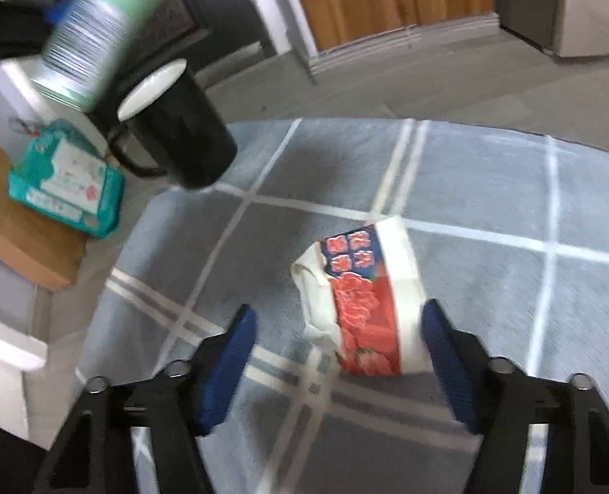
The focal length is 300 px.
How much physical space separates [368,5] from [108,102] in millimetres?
1133

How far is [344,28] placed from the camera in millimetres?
609

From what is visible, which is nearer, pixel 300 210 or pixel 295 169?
pixel 300 210

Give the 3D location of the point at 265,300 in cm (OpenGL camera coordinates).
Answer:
(-2.8, -3.8, -21.2)

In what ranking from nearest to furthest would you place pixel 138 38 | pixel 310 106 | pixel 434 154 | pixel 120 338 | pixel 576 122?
pixel 434 154 < pixel 120 338 < pixel 576 122 < pixel 310 106 < pixel 138 38

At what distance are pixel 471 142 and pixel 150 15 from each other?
4.084 feet

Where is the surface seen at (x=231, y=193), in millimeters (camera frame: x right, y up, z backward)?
(-70, 50, -277)

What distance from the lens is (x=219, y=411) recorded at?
0.255ft

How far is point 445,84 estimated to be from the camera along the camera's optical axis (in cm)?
58.2

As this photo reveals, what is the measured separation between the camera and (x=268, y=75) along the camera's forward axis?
0.872 m

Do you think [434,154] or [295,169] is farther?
[295,169]

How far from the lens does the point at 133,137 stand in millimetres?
1052

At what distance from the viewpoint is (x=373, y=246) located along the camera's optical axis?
182 millimetres

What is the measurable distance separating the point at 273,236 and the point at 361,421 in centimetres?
14.9

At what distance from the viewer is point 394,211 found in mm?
209

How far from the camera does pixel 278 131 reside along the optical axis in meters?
0.299

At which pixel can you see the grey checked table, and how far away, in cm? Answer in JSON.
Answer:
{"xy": [509, 212], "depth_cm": 17.2}

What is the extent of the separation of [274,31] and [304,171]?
0.923 m

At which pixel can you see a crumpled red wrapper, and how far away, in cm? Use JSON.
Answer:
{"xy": [364, 294], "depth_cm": 16.8}
